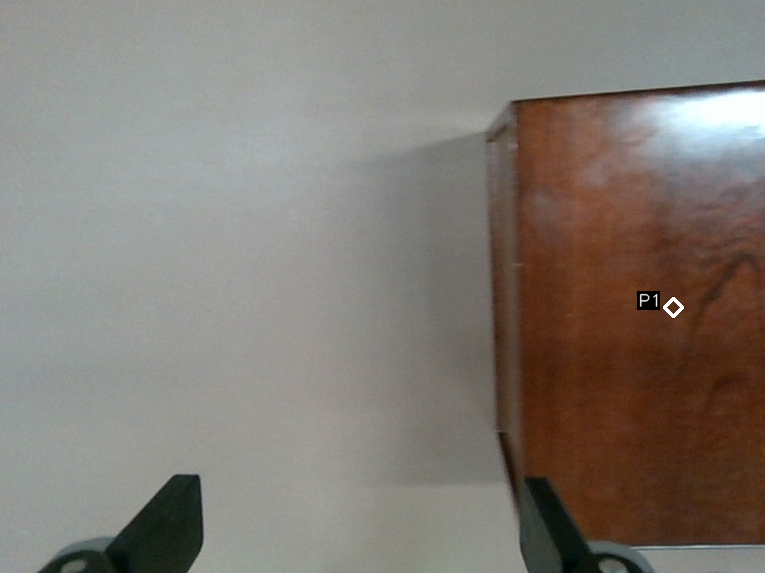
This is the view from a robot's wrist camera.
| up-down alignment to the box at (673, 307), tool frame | 3.8 centimetres up |
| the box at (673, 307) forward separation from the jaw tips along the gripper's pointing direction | 22.4 centimetres |
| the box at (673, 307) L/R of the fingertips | Right |
